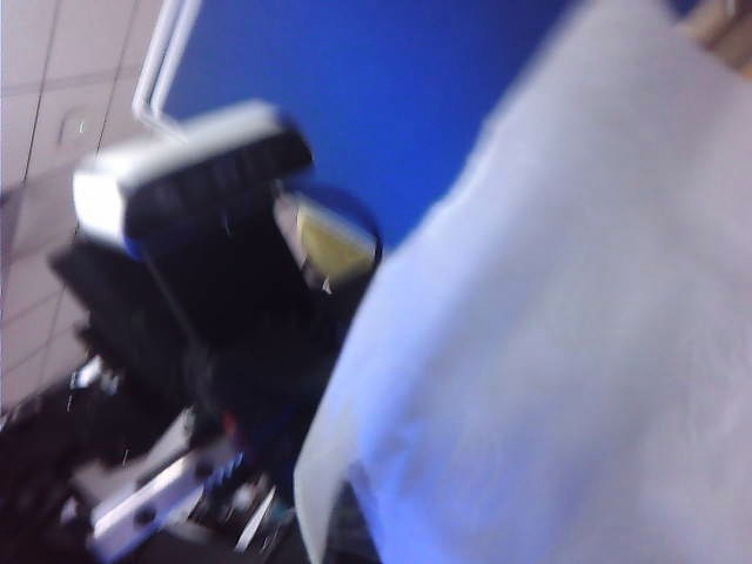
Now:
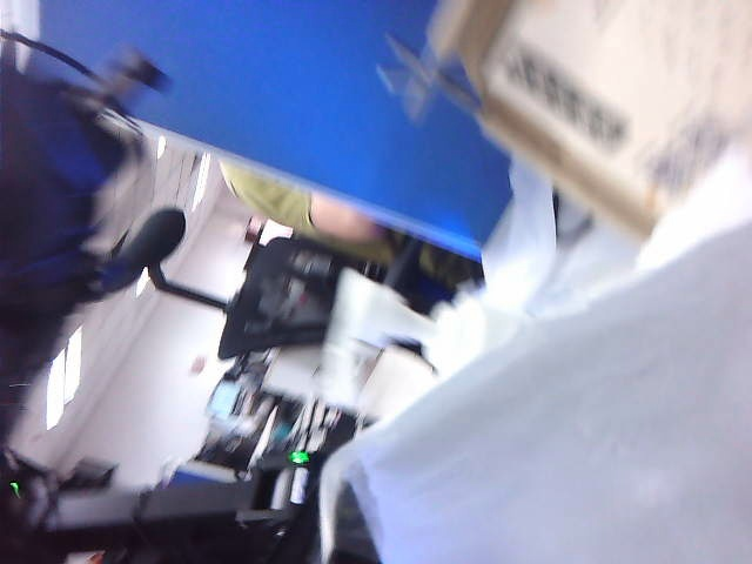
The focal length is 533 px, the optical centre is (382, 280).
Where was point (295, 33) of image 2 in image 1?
[419, 104]
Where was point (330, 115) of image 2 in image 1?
[434, 188]
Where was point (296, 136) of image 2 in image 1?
[394, 203]
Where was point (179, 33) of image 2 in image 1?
[308, 86]
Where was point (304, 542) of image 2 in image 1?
out of view
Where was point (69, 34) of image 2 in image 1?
[205, 68]
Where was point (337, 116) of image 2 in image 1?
[440, 191]
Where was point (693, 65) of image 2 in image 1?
out of view
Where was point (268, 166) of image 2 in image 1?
[358, 227]
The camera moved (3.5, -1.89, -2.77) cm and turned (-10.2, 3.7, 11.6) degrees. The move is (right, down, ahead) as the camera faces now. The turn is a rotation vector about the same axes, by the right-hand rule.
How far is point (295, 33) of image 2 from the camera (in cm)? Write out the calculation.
In image 1: (419, 104)
Lens distortion: small
Without the rotation = (419, 104) rotated by (10.2, -3.7, -11.6) degrees = (337, -9)
Parallax in x = 337 − 295 = 42 px
Pixels from centre = 337 − 382 = -45 px
Depth = (focal length × move right − pixels from centre × move ahead) ÷ parallax = (533 × 3.5 − (-45) × (-2.77)) ÷ 42 = (1865.5 − 124.65) ÷ 42 = 1740.85 ÷ 42 = 41.4 cm
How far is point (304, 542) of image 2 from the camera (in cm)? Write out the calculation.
In image 1: out of view, so can't triangulate
Estimated depth ≈ 40.5 cm
